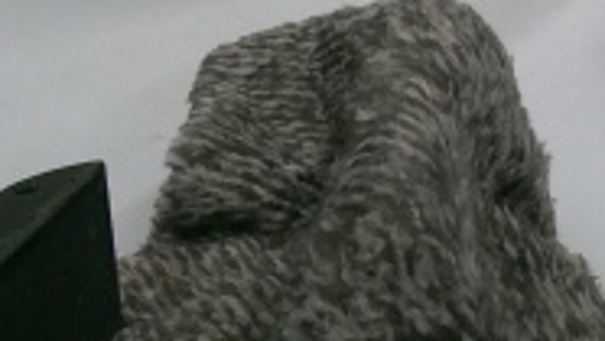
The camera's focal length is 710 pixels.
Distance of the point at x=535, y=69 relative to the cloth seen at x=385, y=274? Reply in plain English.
The real-world distance between the cloth seen at x=385, y=274 and the point at x=535, y=69 is approximately 163 mm.

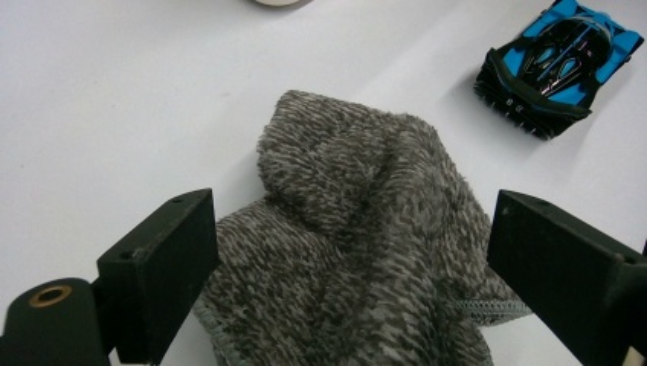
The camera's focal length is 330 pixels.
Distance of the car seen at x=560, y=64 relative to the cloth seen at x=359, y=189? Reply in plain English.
The real-world distance between the cloth seen at x=359, y=189 and the car seen at x=560, y=64 is approximately 171 mm.

